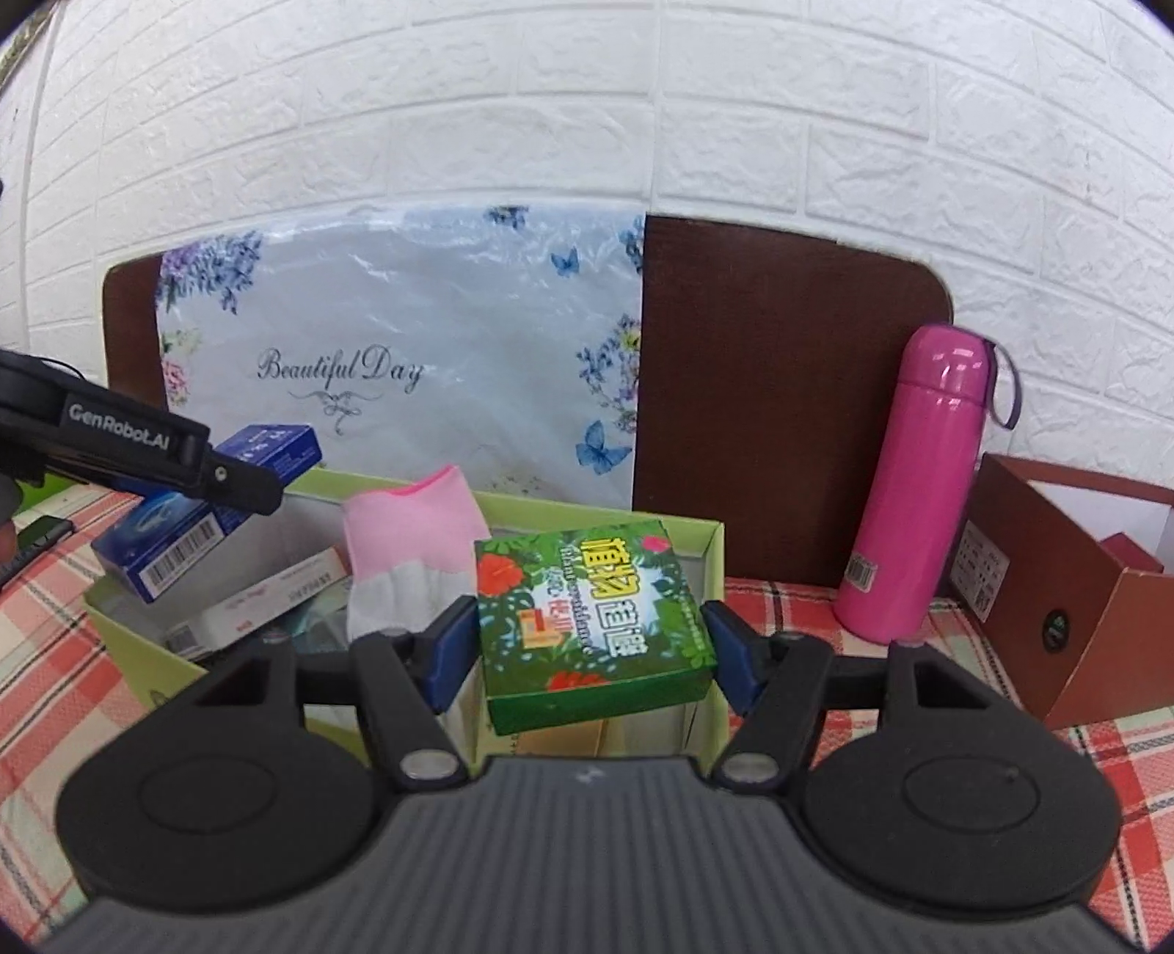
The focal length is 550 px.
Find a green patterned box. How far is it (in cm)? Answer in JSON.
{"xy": [593, 627], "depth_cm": 12.5}
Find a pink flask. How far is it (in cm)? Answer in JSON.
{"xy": [943, 395], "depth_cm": 26.3}
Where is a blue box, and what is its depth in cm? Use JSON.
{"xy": [169, 531], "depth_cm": 16.3}
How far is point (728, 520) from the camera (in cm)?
37.6
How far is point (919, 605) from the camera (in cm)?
28.6
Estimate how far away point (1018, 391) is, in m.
0.237
